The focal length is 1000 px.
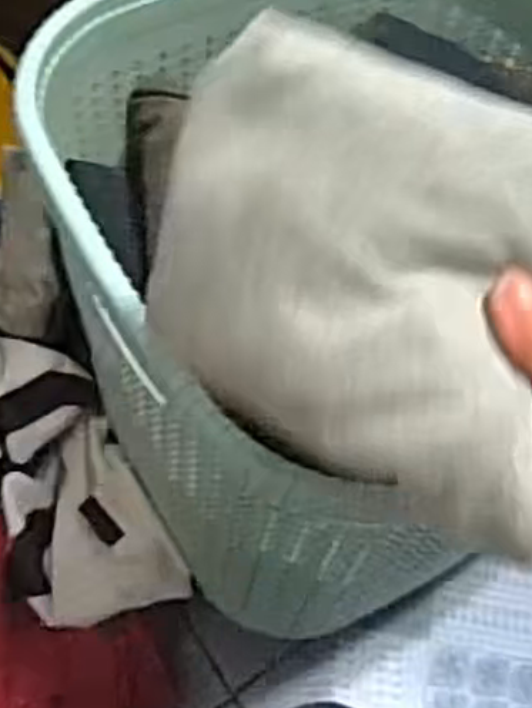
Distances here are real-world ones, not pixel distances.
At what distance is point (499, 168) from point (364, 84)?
2.18 inches

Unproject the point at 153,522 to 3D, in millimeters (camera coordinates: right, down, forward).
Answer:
(-83, 123, 770)

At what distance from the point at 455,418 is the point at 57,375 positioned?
1.494 ft

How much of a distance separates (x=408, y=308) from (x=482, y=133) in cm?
6.3

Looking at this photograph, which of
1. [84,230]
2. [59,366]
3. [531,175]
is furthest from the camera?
[59,366]

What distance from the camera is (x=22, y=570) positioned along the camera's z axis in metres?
0.756

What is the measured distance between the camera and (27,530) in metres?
0.763

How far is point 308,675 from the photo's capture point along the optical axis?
2.598 feet

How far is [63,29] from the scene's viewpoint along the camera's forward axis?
23.71 inches

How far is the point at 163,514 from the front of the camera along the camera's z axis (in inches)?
30.45

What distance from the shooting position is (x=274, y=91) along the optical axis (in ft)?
1.154

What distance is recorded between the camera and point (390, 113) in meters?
0.330

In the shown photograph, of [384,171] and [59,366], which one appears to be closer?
[384,171]

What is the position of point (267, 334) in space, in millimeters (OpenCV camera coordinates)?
(1, -8, 359)

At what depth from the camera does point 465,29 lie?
76.4 cm

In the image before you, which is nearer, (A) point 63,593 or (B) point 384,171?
(B) point 384,171

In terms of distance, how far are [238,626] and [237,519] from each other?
0.077 m

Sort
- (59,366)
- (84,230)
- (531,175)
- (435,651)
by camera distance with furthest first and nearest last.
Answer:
(435,651)
(59,366)
(84,230)
(531,175)

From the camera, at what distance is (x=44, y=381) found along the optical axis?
0.729 metres

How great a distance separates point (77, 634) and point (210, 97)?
0.497m

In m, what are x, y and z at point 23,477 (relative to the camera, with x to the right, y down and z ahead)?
(-0.178, 0.089, 0.763)

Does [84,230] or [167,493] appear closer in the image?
[84,230]

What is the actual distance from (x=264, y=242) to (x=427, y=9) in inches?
19.01
